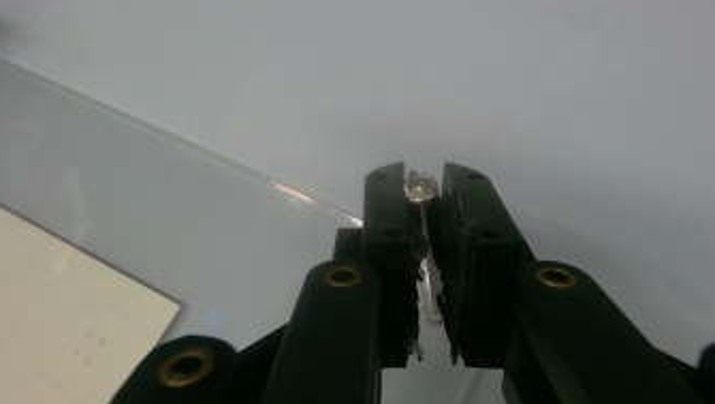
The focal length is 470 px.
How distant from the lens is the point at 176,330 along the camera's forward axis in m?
0.154

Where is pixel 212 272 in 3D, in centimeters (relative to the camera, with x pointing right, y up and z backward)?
(-5.0, -2.4, -16.2)

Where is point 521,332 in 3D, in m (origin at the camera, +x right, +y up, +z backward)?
(0.025, -0.020, -0.071)

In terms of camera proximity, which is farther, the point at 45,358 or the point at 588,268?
the point at 45,358

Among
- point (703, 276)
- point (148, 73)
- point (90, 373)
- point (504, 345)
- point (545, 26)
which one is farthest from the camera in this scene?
point (148, 73)

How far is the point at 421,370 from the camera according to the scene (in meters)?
0.130

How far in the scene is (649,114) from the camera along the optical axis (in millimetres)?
153

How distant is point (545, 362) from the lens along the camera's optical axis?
60 millimetres

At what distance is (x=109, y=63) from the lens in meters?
0.242

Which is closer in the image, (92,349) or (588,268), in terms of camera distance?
(588,268)

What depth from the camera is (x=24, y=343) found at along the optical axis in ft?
0.542

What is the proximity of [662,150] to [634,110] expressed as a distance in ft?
0.060

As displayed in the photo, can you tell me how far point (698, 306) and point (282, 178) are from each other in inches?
5.38

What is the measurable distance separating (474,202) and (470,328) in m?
0.023

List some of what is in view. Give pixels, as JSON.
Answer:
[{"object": "small clear-and-silver corner standoff", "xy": [421, 187]}]

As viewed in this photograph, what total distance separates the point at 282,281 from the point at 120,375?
5.8cm

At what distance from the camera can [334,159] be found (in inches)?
6.89

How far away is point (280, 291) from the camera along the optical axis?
0.501 ft
